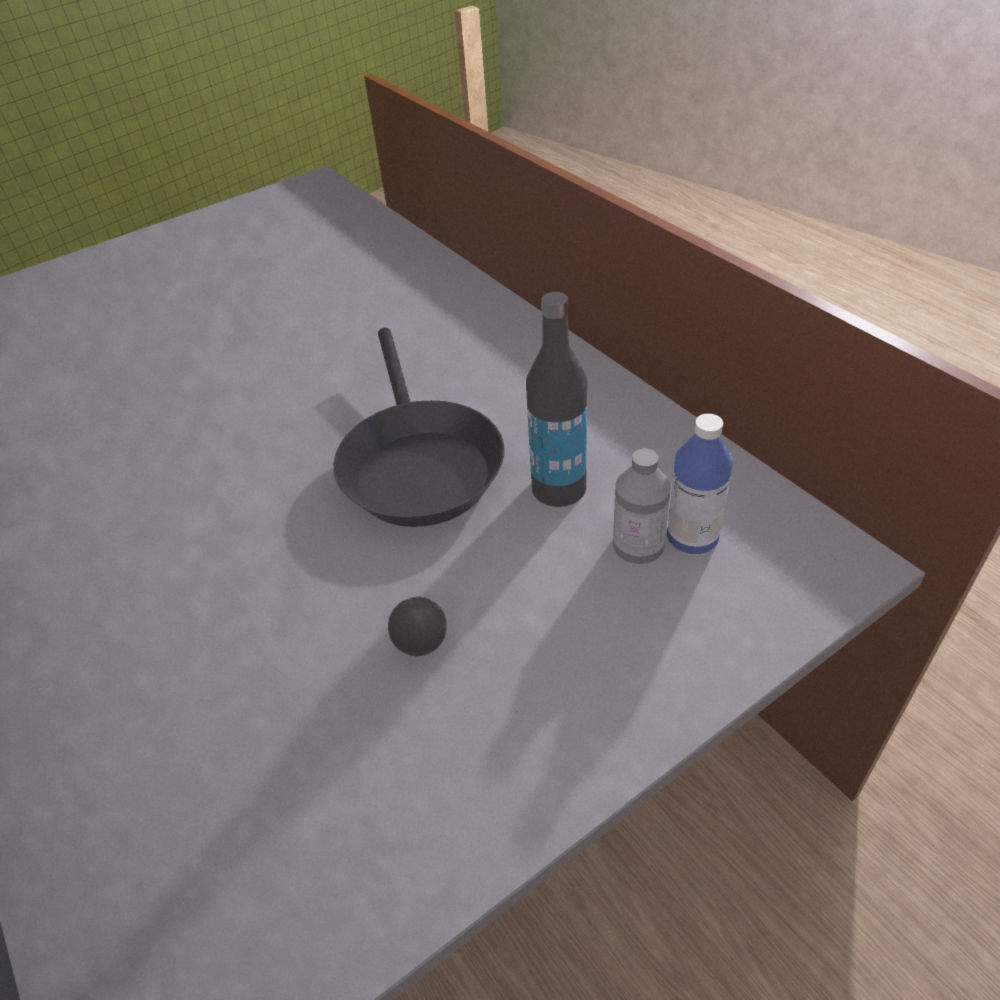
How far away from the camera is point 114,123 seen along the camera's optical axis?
2746 mm

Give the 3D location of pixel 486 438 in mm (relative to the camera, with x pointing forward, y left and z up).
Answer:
(1198, 20, 89)

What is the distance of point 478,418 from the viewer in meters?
1.209

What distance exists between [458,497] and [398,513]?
86mm

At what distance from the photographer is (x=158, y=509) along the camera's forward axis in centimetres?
117.6

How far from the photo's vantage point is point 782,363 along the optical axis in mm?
1236

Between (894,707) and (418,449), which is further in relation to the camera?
(894,707)

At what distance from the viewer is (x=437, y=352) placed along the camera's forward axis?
4.590 ft

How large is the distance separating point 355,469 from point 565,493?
0.308 m

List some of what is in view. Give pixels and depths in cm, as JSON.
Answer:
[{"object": "ball", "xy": [417, 626], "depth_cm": 92.6}]

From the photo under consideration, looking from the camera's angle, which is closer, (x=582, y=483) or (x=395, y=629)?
(x=395, y=629)

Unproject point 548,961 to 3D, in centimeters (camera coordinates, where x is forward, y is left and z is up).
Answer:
(146.1, -8.6, -81.5)

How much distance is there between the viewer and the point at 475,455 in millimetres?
1205

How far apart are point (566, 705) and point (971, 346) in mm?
2317

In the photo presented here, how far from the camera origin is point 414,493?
1158 mm

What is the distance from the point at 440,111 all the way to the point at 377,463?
917mm

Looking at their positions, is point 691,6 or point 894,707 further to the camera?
point 691,6

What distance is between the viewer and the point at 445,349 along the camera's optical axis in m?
1.404
